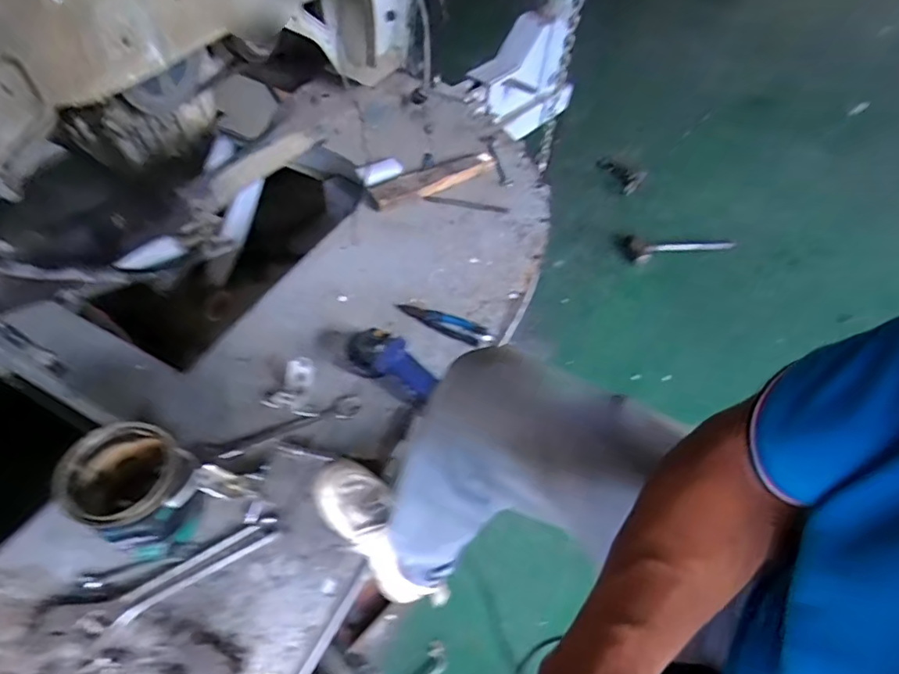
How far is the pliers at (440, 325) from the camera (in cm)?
114.1
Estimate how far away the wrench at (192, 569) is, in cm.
81.0
